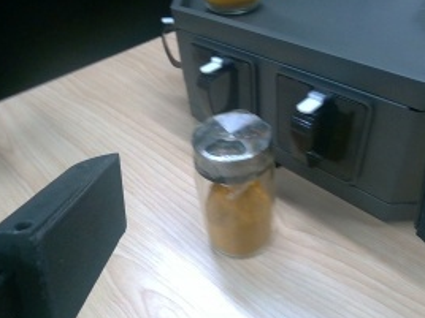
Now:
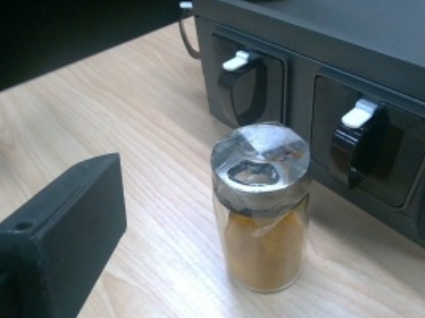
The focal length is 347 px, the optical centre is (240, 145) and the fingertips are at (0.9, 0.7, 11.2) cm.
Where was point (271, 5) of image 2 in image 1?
[241, 18]
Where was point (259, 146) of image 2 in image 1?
[230, 128]
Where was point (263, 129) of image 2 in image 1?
[233, 116]
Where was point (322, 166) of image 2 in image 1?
[287, 152]
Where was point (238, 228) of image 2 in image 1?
[216, 195]
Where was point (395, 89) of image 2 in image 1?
[337, 81]
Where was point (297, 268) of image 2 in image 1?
[267, 234]
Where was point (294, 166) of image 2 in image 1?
[258, 142]
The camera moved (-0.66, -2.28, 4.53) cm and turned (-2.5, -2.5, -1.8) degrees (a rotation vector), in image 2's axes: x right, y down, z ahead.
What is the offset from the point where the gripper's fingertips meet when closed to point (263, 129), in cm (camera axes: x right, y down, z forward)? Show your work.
Same point in image 1: (233, 116)
Lens distortion: small
Corrected for the turn = (233, 116) rotated by (2.5, 2.5, 1.8) degrees = (249, 101)
Shift in y = 101 − 129 = -28 px
Pixels from centre = 101 − 145 = -44 px
Depth = (focal length × move down − pixels from centre × move ahead) ÷ shift = (347 × (-2.28) − (-44) × 4.53) ÷ (-28) = (-791.16 − (-199.32)) ÷ (-28) = -591.84 ÷ (-28) = 21.1 cm
Right of the camera = (x − centre x) × depth ÷ focal length = (263 − 240) × 21.1 ÷ 347 = 1.4 cm
Down from the camera = (y − centre y) × depth ÷ focal length = (129 − 145) × 21.1 ÷ 347 = -1.0 cm
Offset = (right, down, depth) − fingertips = (1.4, -1.0, 21.1) − (0.9, 0.7, 11.2) = (0.5, -1.7, 9.9) cm
Between the fingers? no
